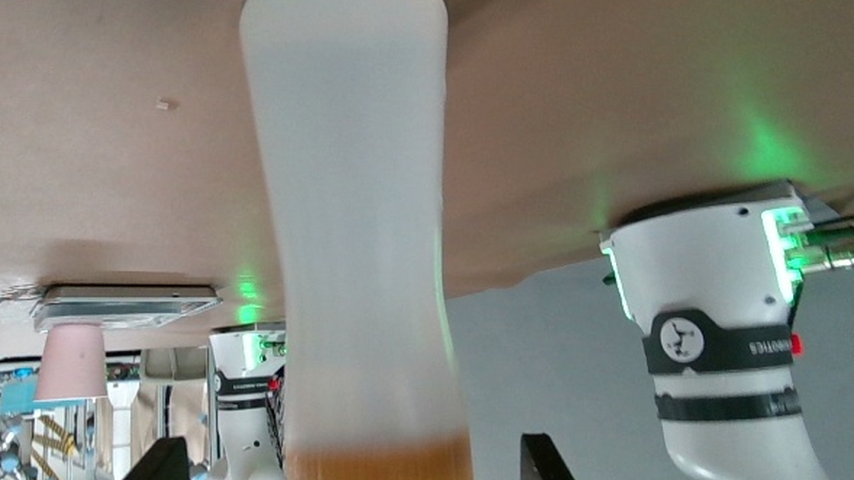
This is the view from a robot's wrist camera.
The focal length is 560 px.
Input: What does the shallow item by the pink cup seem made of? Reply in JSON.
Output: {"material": "metal"}
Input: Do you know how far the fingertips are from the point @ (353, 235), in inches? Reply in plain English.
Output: The point @ (353, 235) is located 2.4 inches from the end effector's fingertips.
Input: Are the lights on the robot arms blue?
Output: No, they're green.
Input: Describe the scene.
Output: The view appears upside down, with a brownish tabletop across the top and white robot arms with glowing green lights mounted by it. A long whitish object with an orange-brown end fills the middle, close to the camera. On the left are a pink cup-like object, a shallow metallic item and a cluttered background.
